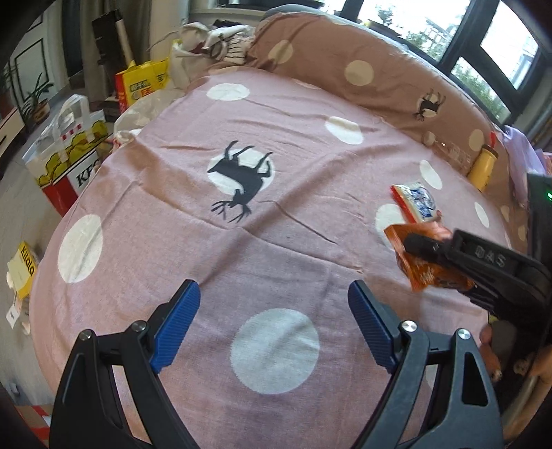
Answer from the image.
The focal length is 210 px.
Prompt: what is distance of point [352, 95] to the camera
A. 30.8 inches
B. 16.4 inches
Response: B

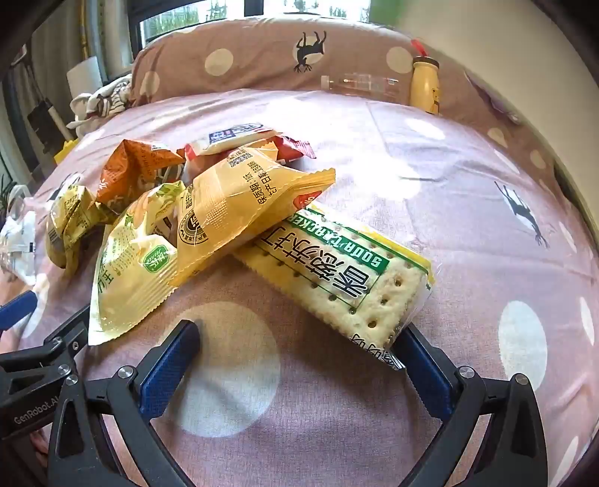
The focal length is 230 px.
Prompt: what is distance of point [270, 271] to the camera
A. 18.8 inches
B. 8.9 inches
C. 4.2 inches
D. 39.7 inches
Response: C

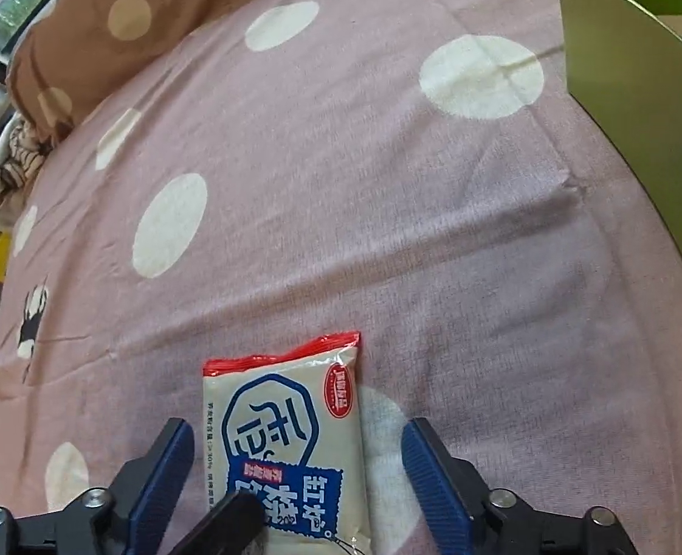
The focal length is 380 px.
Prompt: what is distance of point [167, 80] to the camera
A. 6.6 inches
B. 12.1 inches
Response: B

